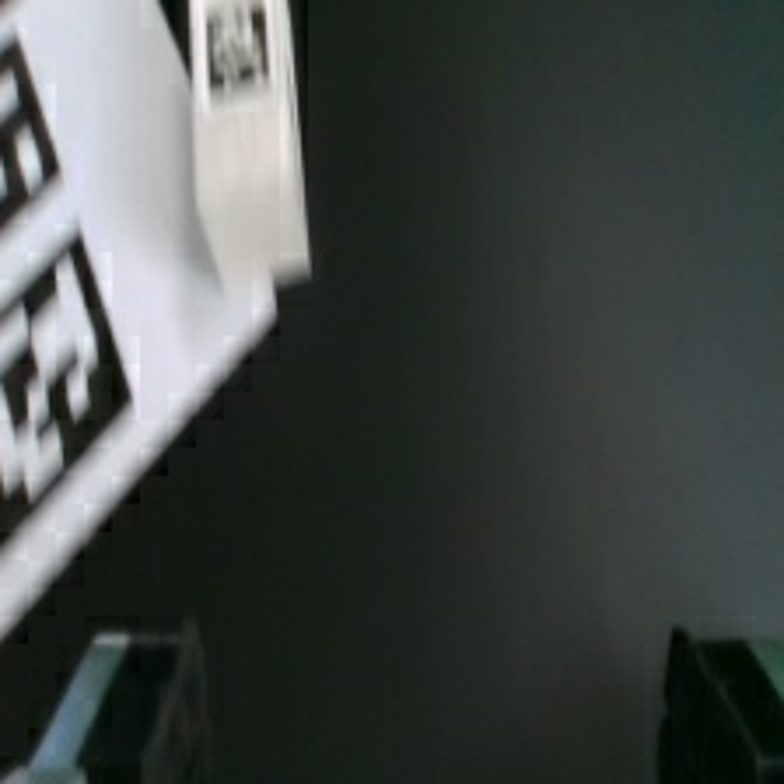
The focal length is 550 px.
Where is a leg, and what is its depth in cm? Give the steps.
Position in the image: (246, 141)
Edges: (193, 145), (297, 136)
Apparent size = √((297 − 193)² + (145 − 136)²) = 104 px
True size ≈ 3.3 cm
Distance = focal length × true size / apparent size = 550 × 3.3 / 104 = 17.5 cm
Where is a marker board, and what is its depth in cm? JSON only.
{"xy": [71, 334], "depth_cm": 19.4}
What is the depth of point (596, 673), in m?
0.17
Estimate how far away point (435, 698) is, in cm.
16.5
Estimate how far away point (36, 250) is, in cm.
20.2
